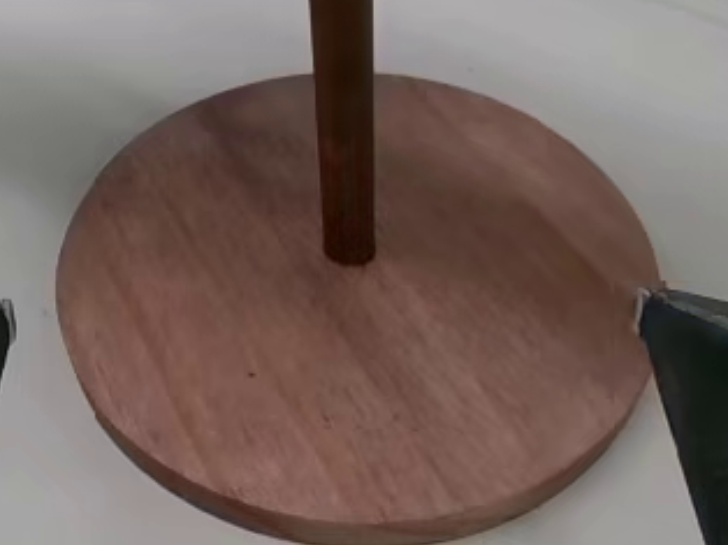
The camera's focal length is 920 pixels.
<question>camera to the point at <362, 400> distance pls
Report lengths in cm. Format: JSON</question>
<answer>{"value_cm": 19.1}</answer>
<question>camera to the point at <119, 413> distance pls
Report lengths in cm. Format: JSON</question>
<answer>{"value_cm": 18.5}</answer>
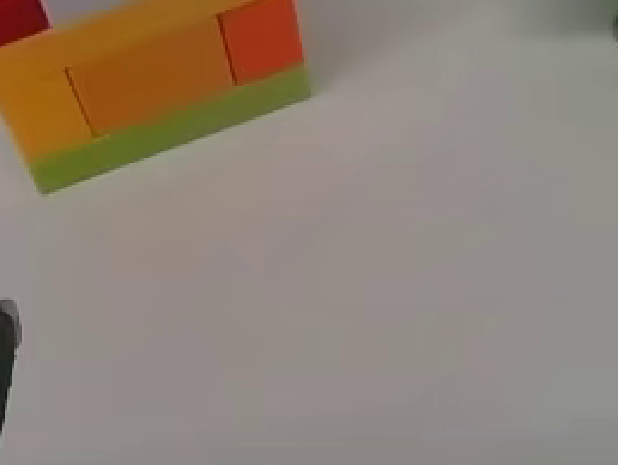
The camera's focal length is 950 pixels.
<question>camera to the point at <401, 39> distance pls
Report lengths in cm. Format: JSON</question>
<answer>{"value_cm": 24.2}</answer>
<question>camera to the point at <178, 22> distance pls
Report lengths in cm. Format: JSON</question>
<answer>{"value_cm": 21.3}</answer>
